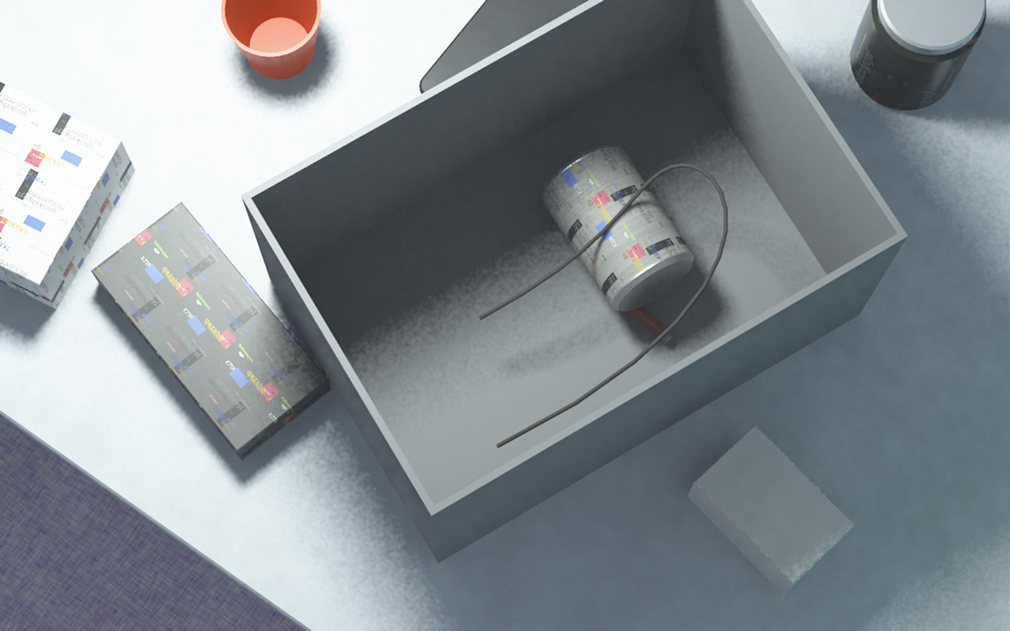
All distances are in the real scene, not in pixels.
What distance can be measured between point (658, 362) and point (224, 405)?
33.4 cm

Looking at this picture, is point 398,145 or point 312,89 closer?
point 398,145

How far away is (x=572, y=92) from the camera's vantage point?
1.83 m

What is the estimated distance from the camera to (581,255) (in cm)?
179.6

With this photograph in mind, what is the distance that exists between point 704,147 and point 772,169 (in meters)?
0.07

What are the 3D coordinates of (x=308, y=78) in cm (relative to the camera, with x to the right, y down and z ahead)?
(-15.7, -18.9, 188.5)

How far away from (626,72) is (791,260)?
0.643ft

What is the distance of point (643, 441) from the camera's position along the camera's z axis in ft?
5.94

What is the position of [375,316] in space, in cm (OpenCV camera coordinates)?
(-10.1, 0.1, 183.4)

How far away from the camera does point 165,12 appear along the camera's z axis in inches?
74.74

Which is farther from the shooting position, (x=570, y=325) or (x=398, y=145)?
(x=570, y=325)

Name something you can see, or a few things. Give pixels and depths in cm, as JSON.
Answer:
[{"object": "box", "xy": [211, 330], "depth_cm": 179.5}, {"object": "cup", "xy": [274, 33], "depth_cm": 189.0}]

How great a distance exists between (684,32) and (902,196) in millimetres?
215

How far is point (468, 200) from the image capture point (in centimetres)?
185.8

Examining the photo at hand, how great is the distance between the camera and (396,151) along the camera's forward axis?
1.72m

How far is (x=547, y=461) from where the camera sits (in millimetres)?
1642

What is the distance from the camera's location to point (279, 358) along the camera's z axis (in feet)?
5.87
